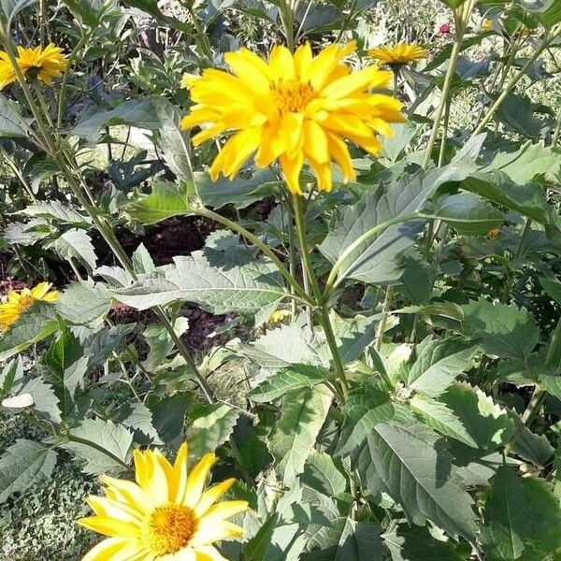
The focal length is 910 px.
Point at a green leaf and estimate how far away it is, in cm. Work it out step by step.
Location: (208, 285)
Edges: (113, 293), (281, 283)
Apparent span = sqrt((281 - 113)^2 + (293 - 283)^2) = 168 px
Physical span ≈ 6.2 cm
Distance from the camera = focal length * physical span / apparent span = 910 * 6.2 / 168 = 33.6 cm
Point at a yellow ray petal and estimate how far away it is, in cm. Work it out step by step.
Location: (198, 480)
Edges: (187, 506), (209, 453)
Apparent span = sqrt((209 - 187)^2 + (506 - 453)^2) = 57 px
Physical span ≈ 2.1 cm
Distance from the camera = focal length * physical span / apparent span = 910 * 2.1 / 57 = 33.5 cm
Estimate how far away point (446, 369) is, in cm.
33.5
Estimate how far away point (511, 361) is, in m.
0.416
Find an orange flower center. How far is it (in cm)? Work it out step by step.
Location: (169, 528)
Edges: (148, 547), (191, 510)
Apparent span = sqrt((191 - 148)^2 + (547 - 510)^2) = 57 px
Physical span ≈ 2.0 cm
Distance from the camera = focal length * physical span / apparent span = 910 * 2.0 / 57 = 31.9 cm
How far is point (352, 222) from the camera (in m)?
0.331
